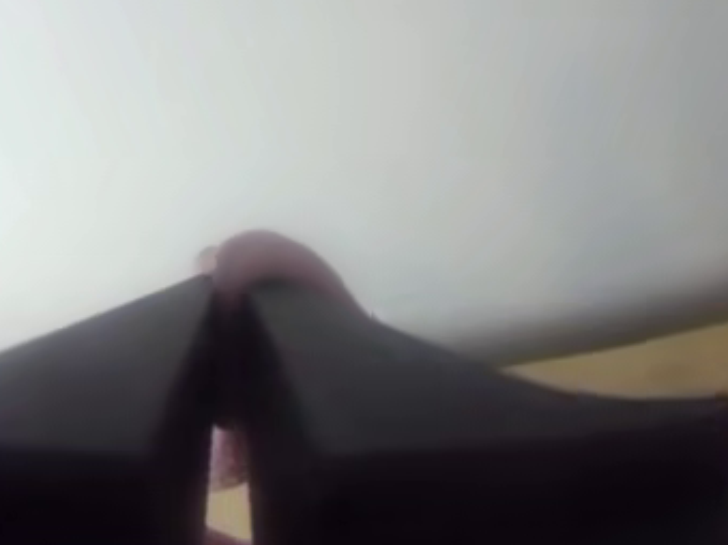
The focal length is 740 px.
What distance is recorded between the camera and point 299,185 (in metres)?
0.726

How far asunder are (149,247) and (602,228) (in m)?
0.505

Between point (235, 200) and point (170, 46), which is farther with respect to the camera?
point (235, 200)

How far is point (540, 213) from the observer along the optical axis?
2.275 ft

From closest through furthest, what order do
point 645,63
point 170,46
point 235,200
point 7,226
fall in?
point 645,63
point 170,46
point 235,200
point 7,226

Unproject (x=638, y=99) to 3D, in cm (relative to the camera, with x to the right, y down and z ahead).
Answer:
(24.0, -13.6, 59.4)

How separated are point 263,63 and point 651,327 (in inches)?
19.67

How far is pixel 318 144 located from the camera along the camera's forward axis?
27.05 inches

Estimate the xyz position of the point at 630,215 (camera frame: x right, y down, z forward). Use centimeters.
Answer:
(25.6, -4.4, 67.8)

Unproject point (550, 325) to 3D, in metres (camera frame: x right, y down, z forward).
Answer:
(0.204, 0.063, 0.794)

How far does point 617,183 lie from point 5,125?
659 mm

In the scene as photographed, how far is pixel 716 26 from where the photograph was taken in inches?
21.06

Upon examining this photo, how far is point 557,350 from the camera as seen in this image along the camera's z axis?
2.687 ft

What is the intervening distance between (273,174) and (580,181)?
0.976 ft

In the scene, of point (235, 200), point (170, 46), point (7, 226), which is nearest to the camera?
point (170, 46)

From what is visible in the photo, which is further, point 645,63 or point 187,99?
point 187,99

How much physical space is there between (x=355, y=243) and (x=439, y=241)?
88 millimetres

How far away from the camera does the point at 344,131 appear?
26.45 inches

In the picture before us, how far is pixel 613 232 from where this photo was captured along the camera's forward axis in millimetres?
695

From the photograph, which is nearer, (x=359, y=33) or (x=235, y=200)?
(x=359, y=33)

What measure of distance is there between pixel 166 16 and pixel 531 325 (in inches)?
19.56

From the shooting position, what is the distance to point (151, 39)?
0.641 metres

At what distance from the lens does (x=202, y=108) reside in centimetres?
68.4
